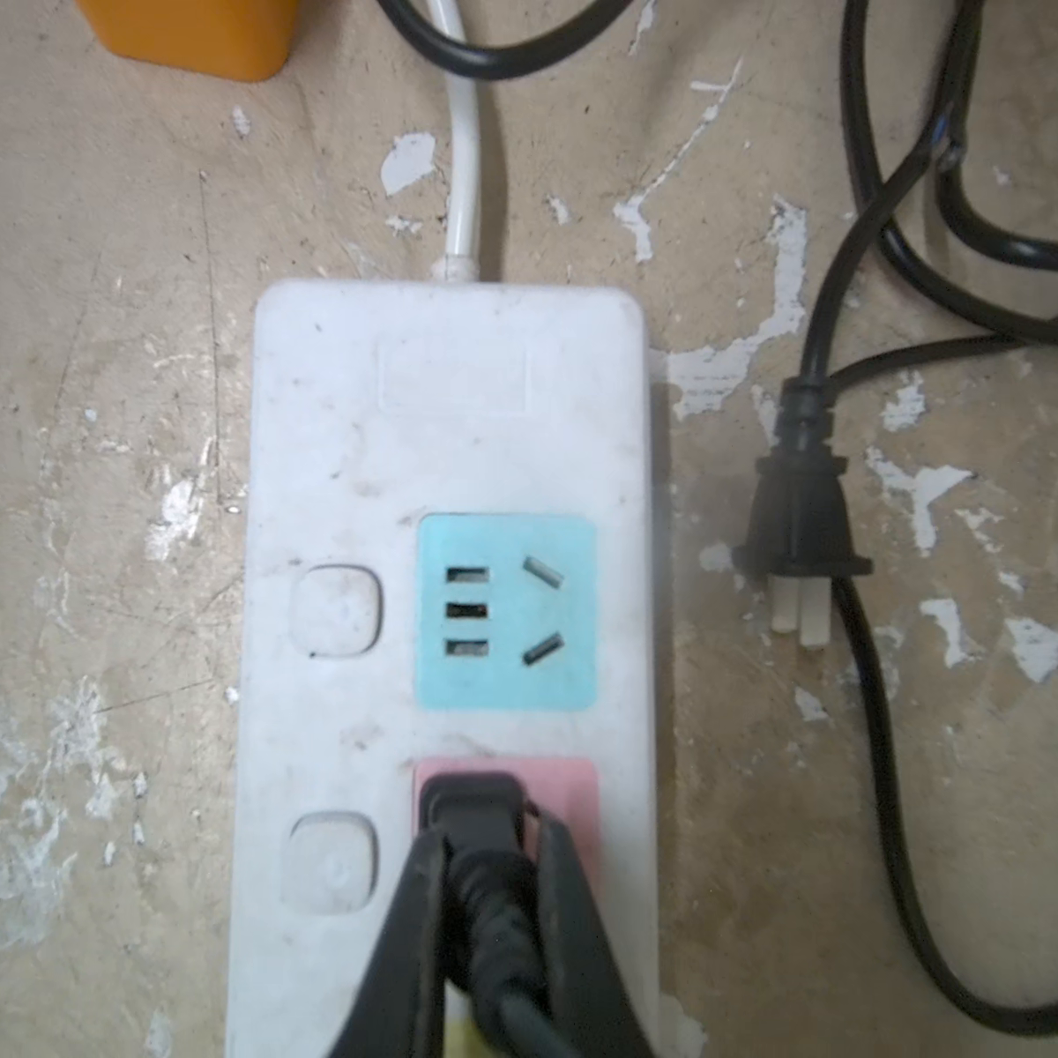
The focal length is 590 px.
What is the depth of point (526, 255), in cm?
14.8
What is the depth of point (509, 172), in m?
0.150
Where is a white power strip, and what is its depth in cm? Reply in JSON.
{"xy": [446, 560], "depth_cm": 11.0}
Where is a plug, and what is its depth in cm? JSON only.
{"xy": [799, 548], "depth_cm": 12.0}
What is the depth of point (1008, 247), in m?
0.125
